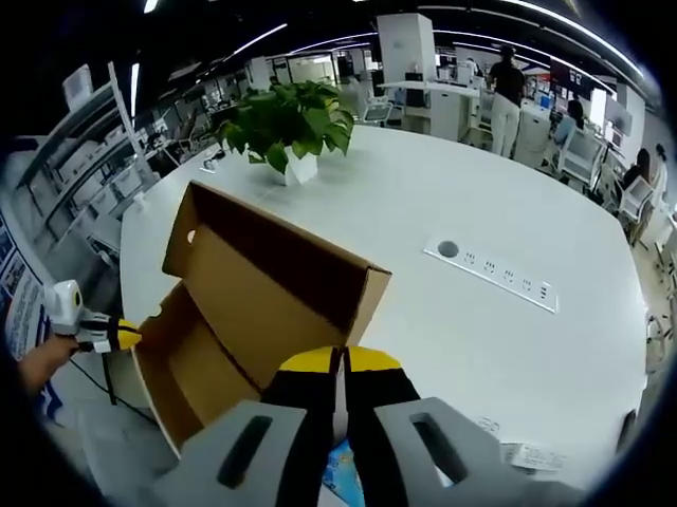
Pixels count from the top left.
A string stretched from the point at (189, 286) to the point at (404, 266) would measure 34.9 cm.
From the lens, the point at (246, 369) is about 18.8 cm away.
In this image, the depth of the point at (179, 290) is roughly 29.0 cm.
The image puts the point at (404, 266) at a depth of 36.8 cm.
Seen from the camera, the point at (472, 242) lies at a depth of 37.8 cm.
